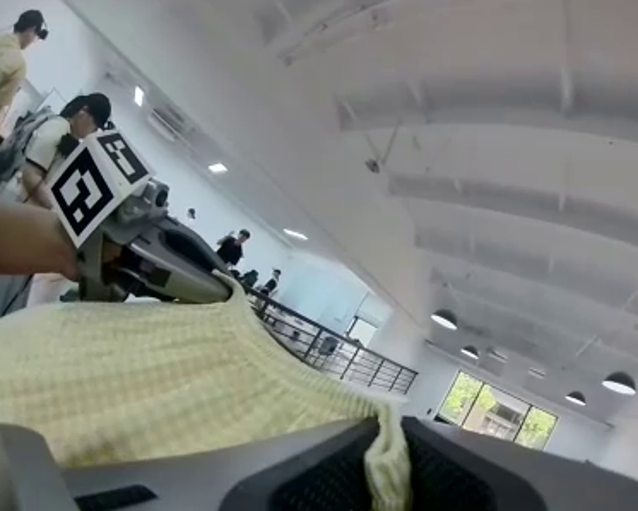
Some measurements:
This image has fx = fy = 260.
- point 442,315 depth (from camera): 14 feet.
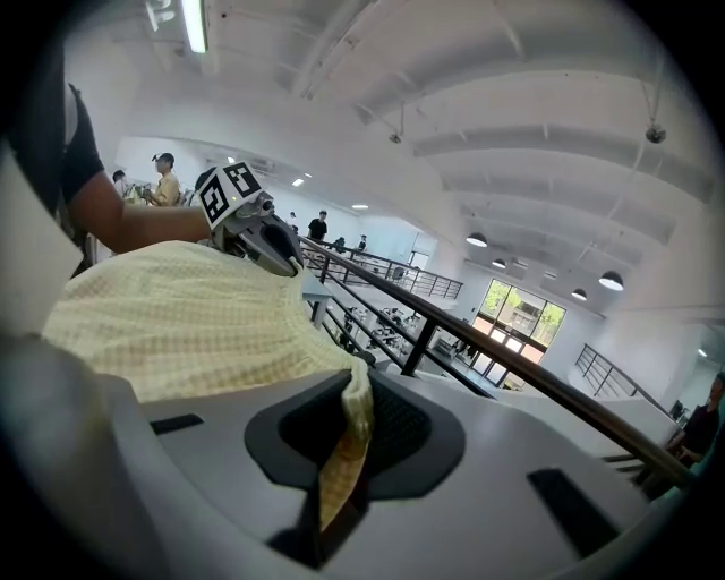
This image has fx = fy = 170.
- point 493,253 depth (from camera): 20 feet.
